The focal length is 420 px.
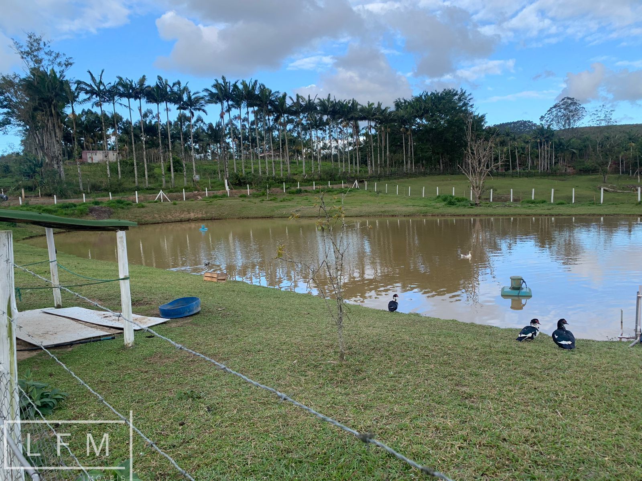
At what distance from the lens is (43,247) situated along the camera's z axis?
81.9ft

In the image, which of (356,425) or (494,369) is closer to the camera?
(356,425)

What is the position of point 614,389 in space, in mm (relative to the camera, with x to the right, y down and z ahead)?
(3258, 1653, 4695)

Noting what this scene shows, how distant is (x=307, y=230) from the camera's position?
28.8 m

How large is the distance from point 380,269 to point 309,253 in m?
4.06

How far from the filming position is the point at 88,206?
36188 mm

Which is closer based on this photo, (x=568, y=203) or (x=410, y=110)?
(x=568, y=203)

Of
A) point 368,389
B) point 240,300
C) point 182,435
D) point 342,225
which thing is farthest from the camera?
point 240,300

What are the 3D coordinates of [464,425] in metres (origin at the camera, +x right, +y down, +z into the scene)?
(1.32, 1.71, 3.91)

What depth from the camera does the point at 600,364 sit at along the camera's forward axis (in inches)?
220

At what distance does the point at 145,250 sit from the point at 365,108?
1915 inches

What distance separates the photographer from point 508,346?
644cm

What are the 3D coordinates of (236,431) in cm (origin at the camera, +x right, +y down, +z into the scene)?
(-77, 176, 390)

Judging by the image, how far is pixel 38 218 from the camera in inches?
187

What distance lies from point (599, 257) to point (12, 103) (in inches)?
2317

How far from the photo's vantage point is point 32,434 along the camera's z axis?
151 inches

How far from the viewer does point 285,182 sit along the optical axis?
2073 inches

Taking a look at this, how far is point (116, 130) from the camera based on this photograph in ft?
163

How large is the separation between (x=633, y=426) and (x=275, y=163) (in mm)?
76682

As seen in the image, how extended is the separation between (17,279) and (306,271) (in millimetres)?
8712

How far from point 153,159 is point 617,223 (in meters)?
72.0

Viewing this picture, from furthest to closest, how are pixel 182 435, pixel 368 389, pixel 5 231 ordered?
pixel 368 389, pixel 182 435, pixel 5 231

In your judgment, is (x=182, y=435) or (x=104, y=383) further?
(x=104, y=383)
